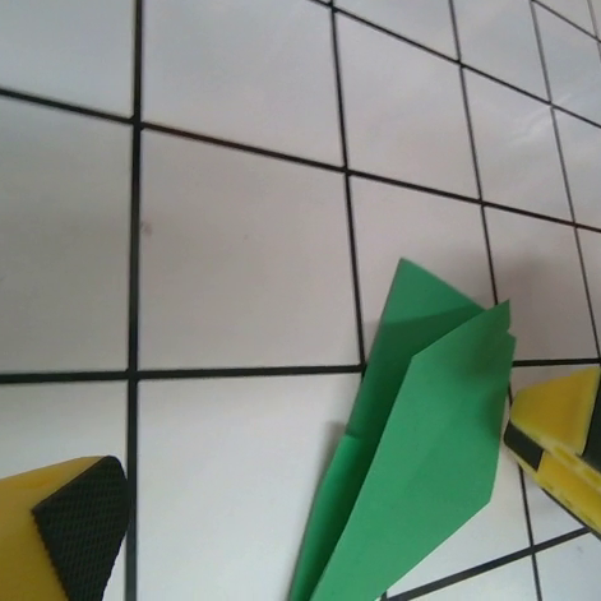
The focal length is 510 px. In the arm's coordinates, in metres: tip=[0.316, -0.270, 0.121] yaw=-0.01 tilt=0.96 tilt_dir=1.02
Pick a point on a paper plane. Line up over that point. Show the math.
Paper plane: at (417, 462)
Going straight down, the gripper lands at: (184, 470)
Gap right in the picture ≈ 0.106 m
Gap up in the picture ≈ 0.003 m
Picture right, in the arm's axes = (cos(yaw), sin(yaw)) = (cos(-0.01), sin(-0.01)) = (1.000, -0.010)
Picture up, in the arm's axes = (-sin(yaw), cos(yaw)) = (0.010, 1.000)
Move = gap right · picture right + gap up · picture up = 0.106 · (1.000, -0.010) + 0.003 · (0.010, 1.000) = (0.106, 0.002) m
Goal = tip + move = (0.316, -0.270) + (0.106, 0.002) = (0.422, -0.268) m
Length of the move = √(0.106² + 0.002²) = 0.106 m
Lined up before the move (within 0.02 m)? 0.106 ≥ 0.02, so no
